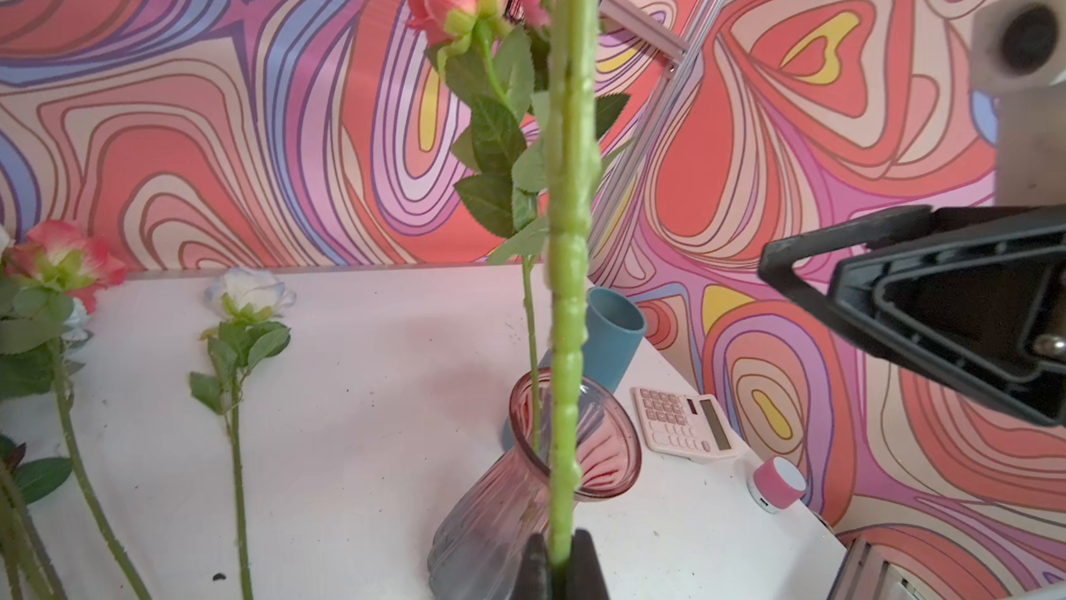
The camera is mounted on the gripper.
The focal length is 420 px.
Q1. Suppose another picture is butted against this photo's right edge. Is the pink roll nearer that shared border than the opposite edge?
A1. yes

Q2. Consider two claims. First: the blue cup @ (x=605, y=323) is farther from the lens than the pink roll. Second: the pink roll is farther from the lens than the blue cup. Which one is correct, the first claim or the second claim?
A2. the second claim

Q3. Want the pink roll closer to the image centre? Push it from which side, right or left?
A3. right

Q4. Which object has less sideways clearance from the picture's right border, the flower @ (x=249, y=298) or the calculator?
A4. the calculator

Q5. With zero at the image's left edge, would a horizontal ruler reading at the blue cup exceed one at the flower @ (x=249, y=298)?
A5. yes

